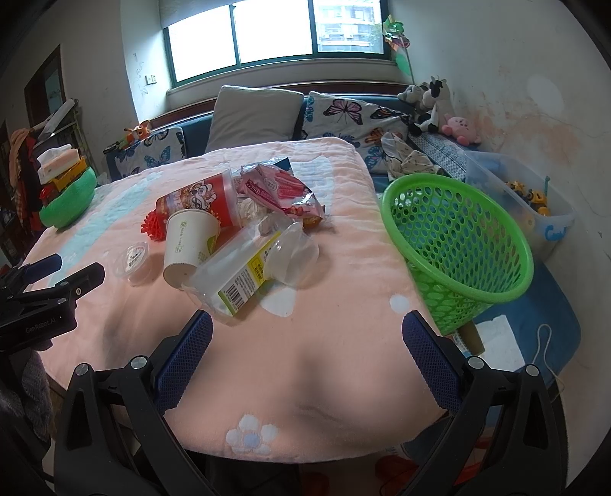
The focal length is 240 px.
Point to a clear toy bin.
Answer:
[527,198]

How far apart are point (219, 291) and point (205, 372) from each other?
7.9 cm

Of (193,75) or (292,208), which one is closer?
(292,208)

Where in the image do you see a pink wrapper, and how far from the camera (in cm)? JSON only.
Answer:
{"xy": [281, 187], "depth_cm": 28.3}

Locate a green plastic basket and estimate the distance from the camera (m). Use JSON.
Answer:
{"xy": [455, 244], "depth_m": 0.432}

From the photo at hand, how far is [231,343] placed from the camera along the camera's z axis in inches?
7.95

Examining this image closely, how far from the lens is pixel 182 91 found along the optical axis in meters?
1.554

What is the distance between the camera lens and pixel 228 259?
230 millimetres

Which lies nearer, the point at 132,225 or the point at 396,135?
the point at 132,225

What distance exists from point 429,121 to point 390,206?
1.089m

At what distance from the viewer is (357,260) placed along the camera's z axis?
0.269 meters

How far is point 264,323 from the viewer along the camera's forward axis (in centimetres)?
21.8

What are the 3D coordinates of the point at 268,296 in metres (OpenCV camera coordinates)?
(-0.042, 0.053, 0.243)

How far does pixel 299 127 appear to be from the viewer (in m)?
1.224

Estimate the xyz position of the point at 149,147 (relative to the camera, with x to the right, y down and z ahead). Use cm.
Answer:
(-100.1, -62.4, 114.4)

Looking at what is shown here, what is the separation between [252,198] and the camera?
10.47 inches

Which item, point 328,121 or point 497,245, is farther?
point 328,121

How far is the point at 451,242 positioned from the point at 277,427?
467 mm

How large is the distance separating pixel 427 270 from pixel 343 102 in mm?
1191

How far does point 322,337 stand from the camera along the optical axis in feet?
0.666

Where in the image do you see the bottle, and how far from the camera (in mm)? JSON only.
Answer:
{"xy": [233, 281], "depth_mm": 207}
